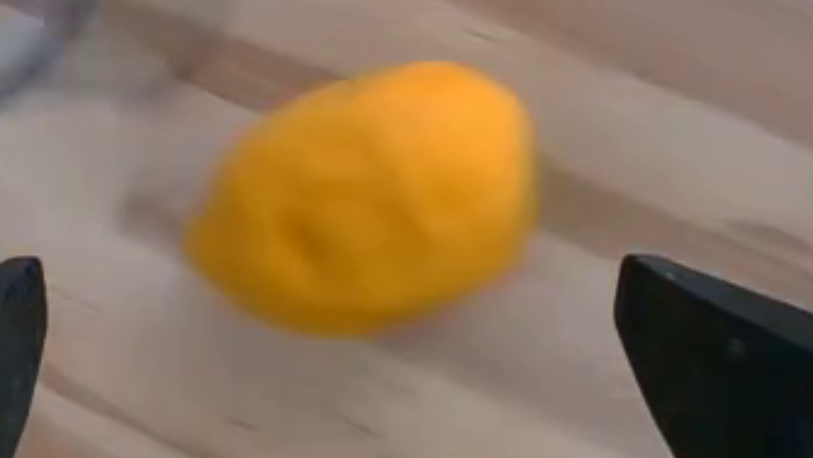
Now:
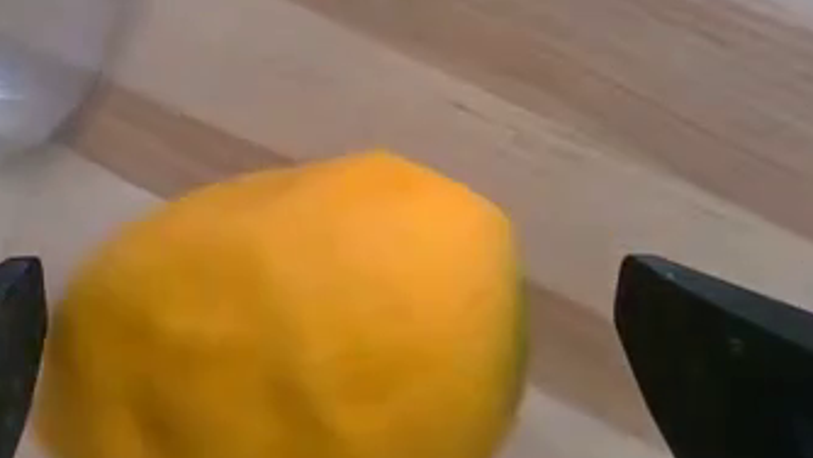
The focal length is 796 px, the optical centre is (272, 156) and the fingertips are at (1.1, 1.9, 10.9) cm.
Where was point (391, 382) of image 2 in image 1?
[458, 202]
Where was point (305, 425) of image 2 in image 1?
[405, 229]
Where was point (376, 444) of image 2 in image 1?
[451, 242]
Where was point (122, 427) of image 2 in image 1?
[279, 246]
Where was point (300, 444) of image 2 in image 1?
[400, 242]
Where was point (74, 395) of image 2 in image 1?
[241, 230]
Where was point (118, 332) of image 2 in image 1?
[271, 185]
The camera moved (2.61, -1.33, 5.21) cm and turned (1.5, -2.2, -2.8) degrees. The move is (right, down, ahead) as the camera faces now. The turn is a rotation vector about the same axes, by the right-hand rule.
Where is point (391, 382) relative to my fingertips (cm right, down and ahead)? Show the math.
Match in image 1: (458, 202)
Lens distortion: small
With the camera's turn undone = (458, 202) rotated by (-1.5, 2.2, 2.8) degrees = (488, 233)
Disparity in y = 233 - 382 = -149 px
Pixels from centre = 233 - 156 = 77 px
Depth = (focal length · move down - pixels from centre · move ahead) / disparity = (796 · (-1.33) - 77 · 5.21) / (-149) = (-1058.68 - 401.17) / (-149) = -1459.85 / (-149) = 9.8 cm
Right of the camera = (x - centre x) · depth / focal length = (391 - 272) · 9.8 / 796 = 1.5 cm
Down from the camera = (y - centre y) · depth / focal length = (382 - 156) · 9.8 / 796 = 2.8 cm
Offset = (right, down, depth) - fingertips = (1.5, 2.8, 9.8) - (1.1, 1.9, 10.9) = (0.4, 0.9, -1.1) cm
If I closed now, would that point be between the fingertips? yes
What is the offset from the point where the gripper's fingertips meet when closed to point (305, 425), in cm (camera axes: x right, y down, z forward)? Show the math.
Match in image 1: (405, 229)
Lens distortion: small
With the camera's turn undone = (405, 229) rotated by (-1.5, 2.2, 2.8) degrees = (433, 258)
Disparity in y = 258 - 425 = -167 px
Pixels from centre = 258 - 156 = 102 px
Depth = (focal length · move down - pixels from centre · move ahead) / disparity = (796 · (-1.33) - 102 · 5.21) / (-167) = (-1058.68 - 531.42) / (-167) = -1590.1 / (-167) = 9.5 cm
Right of the camera = (x - centre x) · depth / focal length = (305 - 272) · 9.5 / 796 = 0.4 cm
Down from the camera = (y - centre y) · depth / focal length = (425 - 156) · 9.5 / 796 = 3.2 cm
Offset = (right, down, depth) - fingertips = (0.4, 3.2, 9.5) - (1.1, 1.9, 10.9) = (-0.7, 1.3, -1.4) cm
If I closed now, would that point be between the fingertips? yes
